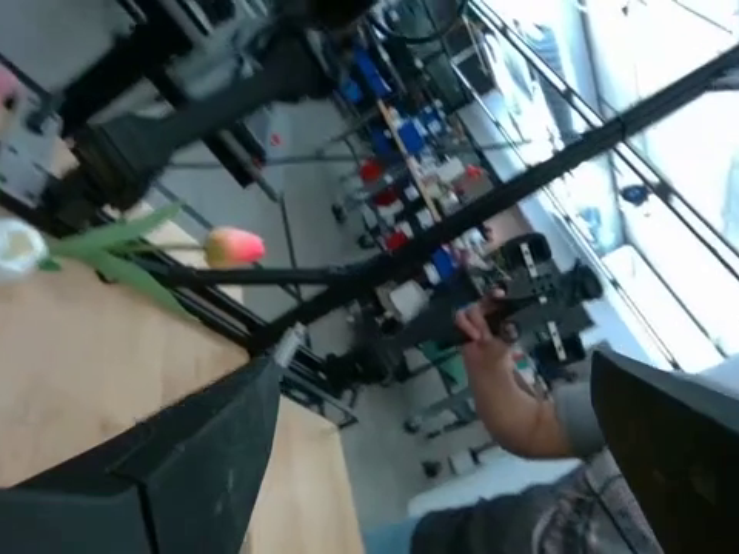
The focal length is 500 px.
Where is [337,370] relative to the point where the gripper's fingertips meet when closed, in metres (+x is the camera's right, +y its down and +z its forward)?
(-0.077, 0.170, 0.911)

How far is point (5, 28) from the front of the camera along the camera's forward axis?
82.07 inches

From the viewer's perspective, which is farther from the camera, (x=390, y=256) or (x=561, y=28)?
(x=561, y=28)

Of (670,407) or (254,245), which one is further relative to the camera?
(254,245)

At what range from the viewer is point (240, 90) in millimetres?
613

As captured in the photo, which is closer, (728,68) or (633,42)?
(728,68)

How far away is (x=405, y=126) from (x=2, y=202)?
4.118 meters

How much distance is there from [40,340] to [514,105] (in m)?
4.706

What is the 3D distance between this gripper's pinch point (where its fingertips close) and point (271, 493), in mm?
414

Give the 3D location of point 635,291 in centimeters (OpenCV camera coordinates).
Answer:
(205.2, 11.3, 376.4)

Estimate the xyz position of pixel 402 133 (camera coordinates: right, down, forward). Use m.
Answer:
(0.296, -1.270, 4.402)

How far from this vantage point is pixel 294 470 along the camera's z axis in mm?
517

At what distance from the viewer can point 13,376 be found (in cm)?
46.1

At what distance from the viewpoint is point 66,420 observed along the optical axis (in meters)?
0.485

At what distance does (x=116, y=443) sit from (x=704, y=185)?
12.523ft

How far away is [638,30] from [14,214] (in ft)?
13.362

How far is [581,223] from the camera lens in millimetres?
3911

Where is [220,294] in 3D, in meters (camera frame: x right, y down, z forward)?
(-0.237, 0.028, 0.805)

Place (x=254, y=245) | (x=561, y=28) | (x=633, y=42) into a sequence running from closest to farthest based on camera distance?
1. (x=254, y=245)
2. (x=633, y=42)
3. (x=561, y=28)

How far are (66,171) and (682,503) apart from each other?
0.692 meters

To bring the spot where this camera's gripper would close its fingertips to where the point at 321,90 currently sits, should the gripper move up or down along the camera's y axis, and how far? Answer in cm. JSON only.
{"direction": "up", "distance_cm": 26.0}

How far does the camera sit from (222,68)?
1.161 meters

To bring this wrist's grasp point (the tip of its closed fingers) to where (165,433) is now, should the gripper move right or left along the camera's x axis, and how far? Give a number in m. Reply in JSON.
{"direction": "left", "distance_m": 0.043}

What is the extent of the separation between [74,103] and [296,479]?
0.927 metres

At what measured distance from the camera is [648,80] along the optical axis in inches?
139.88

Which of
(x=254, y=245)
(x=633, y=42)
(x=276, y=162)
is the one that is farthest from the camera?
(x=633, y=42)

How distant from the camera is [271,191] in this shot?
3.790ft
